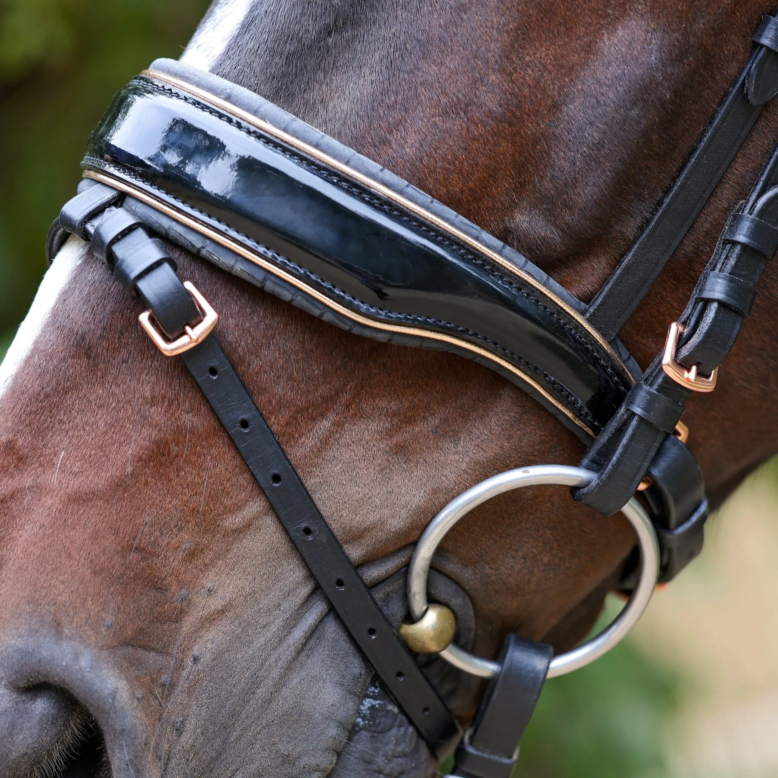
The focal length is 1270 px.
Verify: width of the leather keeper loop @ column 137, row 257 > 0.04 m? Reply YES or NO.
NO
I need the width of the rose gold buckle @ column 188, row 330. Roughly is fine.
0.02 m
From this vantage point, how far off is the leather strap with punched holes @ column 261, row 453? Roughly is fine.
0.39 m
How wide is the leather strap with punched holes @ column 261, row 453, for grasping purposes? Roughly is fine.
0.01 m
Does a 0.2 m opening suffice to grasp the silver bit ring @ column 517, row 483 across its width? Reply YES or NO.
YES
